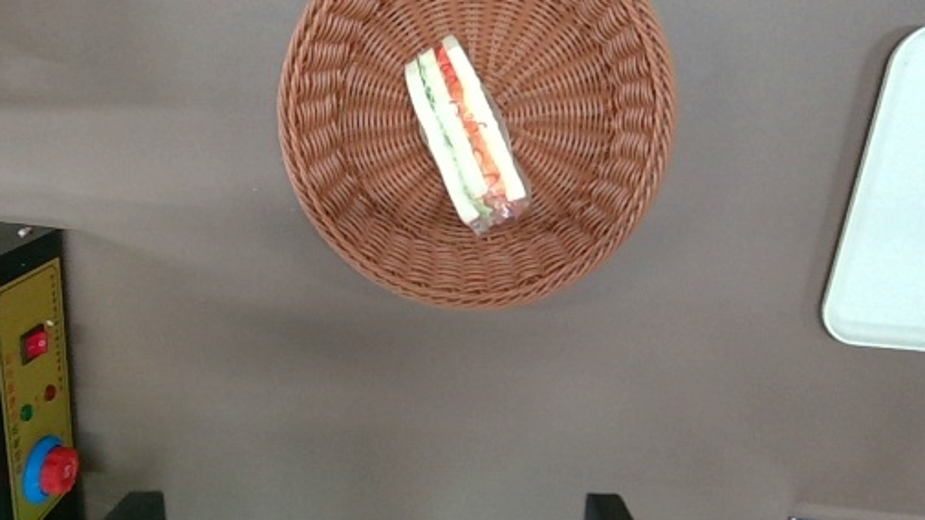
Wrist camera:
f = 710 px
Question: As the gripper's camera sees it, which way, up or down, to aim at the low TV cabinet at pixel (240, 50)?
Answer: This image doesn't seem to have a low TV cabinet in it.

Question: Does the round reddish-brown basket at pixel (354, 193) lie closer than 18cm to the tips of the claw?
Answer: No.

